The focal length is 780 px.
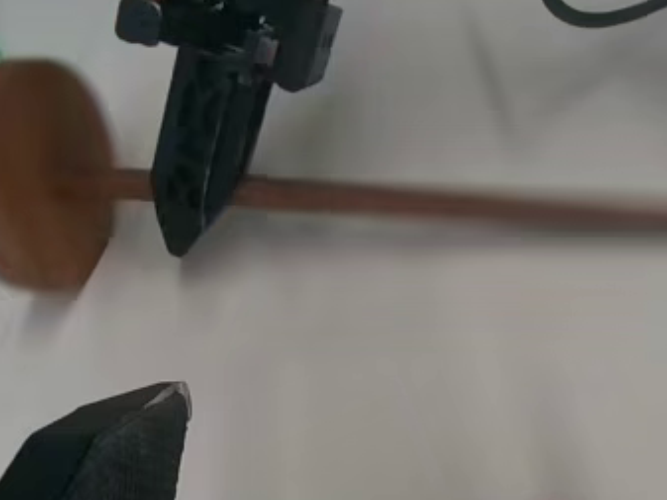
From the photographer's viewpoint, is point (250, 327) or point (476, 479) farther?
point (250, 327)

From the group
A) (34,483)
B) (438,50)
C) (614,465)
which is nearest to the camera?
(34,483)

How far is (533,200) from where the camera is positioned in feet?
0.91

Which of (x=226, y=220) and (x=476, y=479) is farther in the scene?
(x=226, y=220)

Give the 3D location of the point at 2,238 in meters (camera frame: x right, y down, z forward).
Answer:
(-0.117, -0.003, 0.287)

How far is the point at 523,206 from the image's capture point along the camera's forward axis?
0.28 metres

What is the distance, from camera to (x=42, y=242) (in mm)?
301

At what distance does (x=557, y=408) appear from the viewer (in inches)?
8.74

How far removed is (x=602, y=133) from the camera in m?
0.29

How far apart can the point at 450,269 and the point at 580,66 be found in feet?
0.39

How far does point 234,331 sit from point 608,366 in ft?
0.42

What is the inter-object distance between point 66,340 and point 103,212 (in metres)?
0.06

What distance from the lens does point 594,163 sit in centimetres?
28.4

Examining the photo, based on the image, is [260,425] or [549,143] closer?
[260,425]

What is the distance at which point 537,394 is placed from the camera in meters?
0.23

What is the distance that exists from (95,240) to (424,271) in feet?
0.46

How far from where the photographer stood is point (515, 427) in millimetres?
222

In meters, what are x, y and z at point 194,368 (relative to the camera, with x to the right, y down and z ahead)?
(-0.048, 0.042, 0.271)

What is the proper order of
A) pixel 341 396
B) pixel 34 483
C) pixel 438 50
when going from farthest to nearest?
pixel 438 50 → pixel 341 396 → pixel 34 483

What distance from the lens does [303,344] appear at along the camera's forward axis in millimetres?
264

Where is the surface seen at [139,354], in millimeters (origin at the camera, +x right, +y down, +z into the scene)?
(-69, 38, 283)

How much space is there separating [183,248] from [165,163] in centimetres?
3.2

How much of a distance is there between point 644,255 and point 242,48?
0.14 m
